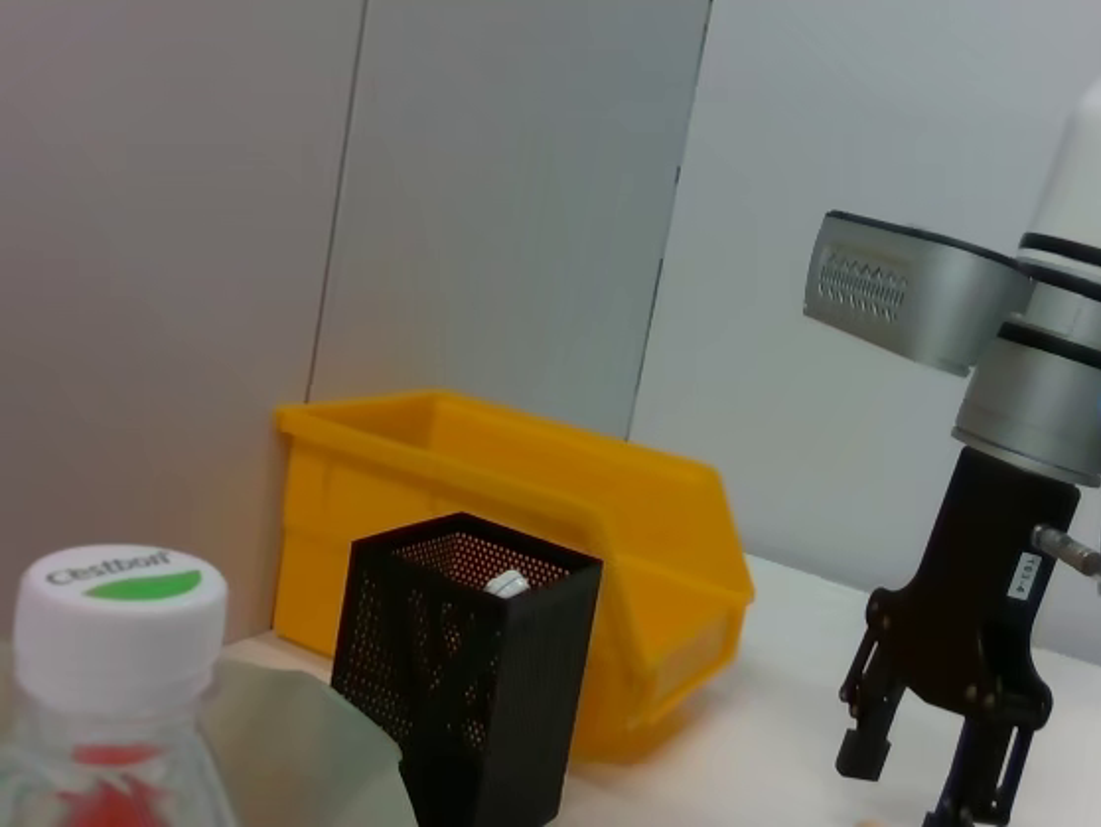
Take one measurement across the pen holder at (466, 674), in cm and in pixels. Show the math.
True span ≈ 9.6 cm
Edges: (335, 650), (578, 694)
Apparent span = √((578 − 335)² + (694 − 650)²) = 247 px
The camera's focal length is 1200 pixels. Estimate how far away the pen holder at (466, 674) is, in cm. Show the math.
Distance = focal length × true span ÷ apparent span = 1200 × 9.6 ÷ 247 = 46.6 cm
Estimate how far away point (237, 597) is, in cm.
59.6
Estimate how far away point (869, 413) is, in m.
0.92
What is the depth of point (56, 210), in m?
0.45
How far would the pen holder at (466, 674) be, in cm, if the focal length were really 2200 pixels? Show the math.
Distance = focal length × true span ÷ apparent span = 2200 × 9.6 ÷ 247 = 85.5 cm
